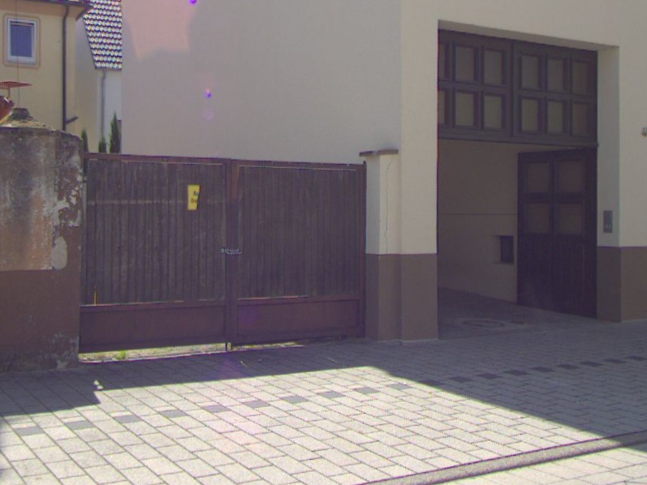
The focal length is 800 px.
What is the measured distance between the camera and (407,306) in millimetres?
9465

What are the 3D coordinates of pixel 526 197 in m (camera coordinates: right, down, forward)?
(3.10, -0.69, 12.88)

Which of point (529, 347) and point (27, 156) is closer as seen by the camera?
point (27, 156)

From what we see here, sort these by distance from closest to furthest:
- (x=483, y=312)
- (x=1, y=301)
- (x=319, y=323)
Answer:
1. (x=1, y=301)
2. (x=319, y=323)
3. (x=483, y=312)

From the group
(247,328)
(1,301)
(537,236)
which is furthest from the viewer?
(537,236)

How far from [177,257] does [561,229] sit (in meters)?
6.34

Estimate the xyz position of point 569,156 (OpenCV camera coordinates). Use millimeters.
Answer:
(3596, -1246, 12355)

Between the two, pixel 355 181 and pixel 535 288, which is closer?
pixel 355 181

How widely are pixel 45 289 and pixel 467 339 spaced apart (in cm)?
468

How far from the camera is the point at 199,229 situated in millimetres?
8356

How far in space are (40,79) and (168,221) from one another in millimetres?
17943

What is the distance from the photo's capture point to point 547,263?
12.4 meters

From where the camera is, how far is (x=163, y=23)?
1516 centimetres

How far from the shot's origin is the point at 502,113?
35.3ft

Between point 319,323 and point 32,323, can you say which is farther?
point 319,323

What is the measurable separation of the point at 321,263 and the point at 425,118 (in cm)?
207

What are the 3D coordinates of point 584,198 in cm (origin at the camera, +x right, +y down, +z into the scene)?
(365, -62, 1186)

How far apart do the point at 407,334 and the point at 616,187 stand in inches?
162

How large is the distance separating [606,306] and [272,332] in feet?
17.0

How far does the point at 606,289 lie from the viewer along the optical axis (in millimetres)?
11566

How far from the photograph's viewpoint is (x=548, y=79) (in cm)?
1258

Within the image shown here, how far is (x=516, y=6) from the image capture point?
33.9 feet

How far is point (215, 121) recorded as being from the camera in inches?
520
